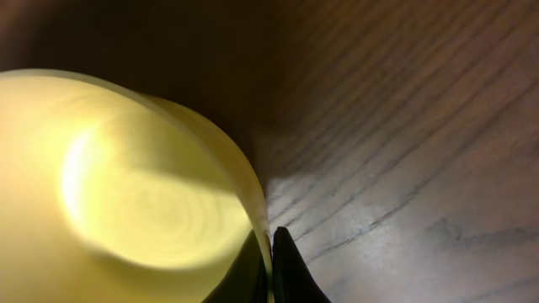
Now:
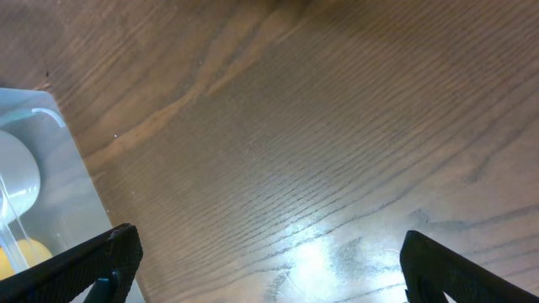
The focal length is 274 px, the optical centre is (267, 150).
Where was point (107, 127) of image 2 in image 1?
out of view
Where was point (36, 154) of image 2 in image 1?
out of view
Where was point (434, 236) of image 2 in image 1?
[473, 260]
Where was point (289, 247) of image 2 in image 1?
out of view
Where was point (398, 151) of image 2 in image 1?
[397, 114]
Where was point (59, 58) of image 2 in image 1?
out of view
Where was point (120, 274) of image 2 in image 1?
on the gripper
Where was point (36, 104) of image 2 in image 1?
out of view
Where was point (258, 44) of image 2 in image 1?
out of view
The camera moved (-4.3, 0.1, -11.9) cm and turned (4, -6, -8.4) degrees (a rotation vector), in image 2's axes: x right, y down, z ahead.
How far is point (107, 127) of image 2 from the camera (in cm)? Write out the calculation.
Same point in image 1: out of view, so can't triangulate
Estimated depth ≈ 27.2 cm
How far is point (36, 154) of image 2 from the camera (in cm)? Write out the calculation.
Same point in image 1: out of view, so can't triangulate
Estimated depth ≈ 29.5 cm
